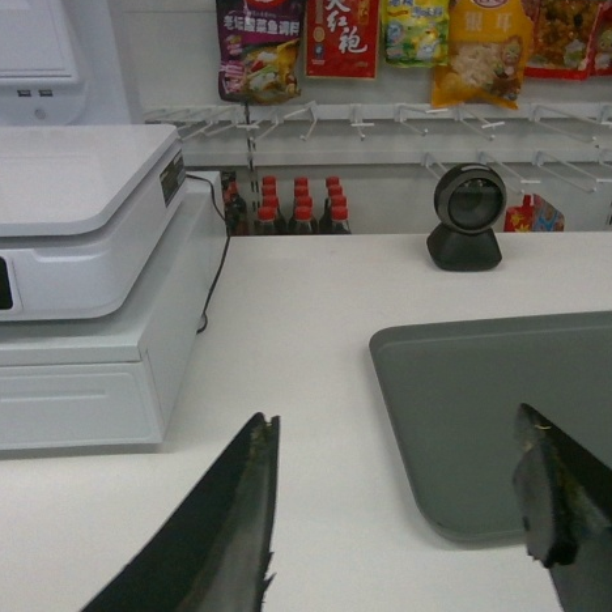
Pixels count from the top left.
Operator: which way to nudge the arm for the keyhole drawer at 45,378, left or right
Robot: left
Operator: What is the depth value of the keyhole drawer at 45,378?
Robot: 37.0 cm
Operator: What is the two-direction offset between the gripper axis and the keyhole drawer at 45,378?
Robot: left by 21.8 cm, then down by 16.3 cm
